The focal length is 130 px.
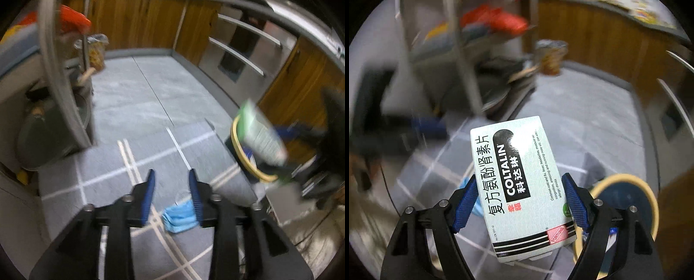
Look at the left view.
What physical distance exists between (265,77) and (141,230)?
825 mm

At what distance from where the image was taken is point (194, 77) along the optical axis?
106.7 centimetres

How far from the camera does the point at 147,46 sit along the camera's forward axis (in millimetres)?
1063

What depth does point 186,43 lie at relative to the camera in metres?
0.990

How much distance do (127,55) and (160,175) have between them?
1.271 metres

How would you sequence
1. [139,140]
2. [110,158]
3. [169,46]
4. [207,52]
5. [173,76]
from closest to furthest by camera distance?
1. [110,158]
2. [139,140]
3. [207,52]
4. [173,76]
5. [169,46]

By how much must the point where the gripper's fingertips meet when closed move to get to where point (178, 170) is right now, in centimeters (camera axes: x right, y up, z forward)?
(1.8, -3.2, 16.6)

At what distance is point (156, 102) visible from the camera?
75.9cm

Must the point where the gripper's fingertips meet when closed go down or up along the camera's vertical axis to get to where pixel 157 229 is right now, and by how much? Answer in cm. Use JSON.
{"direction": "down", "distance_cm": 13.6}

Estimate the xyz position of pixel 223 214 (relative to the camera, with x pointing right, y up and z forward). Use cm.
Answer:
(2.9, -4.1, 6.1)

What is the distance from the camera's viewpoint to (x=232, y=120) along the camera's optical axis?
836mm

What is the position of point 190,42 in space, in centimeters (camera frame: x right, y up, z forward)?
(16.8, 89.4, 94.8)

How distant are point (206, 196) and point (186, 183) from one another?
0.680 feet

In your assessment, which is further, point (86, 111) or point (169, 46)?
point (169, 46)

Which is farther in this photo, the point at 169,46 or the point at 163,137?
the point at 169,46

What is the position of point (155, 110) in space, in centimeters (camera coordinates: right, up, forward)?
(-8.8, 16.9, 71.9)

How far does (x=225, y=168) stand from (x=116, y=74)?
0.973 metres

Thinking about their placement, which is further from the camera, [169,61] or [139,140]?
[169,61]

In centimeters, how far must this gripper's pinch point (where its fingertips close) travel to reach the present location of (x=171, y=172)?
16.4

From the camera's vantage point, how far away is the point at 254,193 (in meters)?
0.294

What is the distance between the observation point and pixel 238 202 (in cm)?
27.5

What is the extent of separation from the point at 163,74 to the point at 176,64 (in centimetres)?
30.2

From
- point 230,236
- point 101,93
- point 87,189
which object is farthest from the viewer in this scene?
point 101,93

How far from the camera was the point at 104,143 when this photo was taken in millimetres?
539

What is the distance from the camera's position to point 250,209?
0.207ft

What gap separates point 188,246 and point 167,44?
1.538 meters

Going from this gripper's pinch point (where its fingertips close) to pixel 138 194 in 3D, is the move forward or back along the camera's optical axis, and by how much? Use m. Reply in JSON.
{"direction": "back", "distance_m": 0.046}
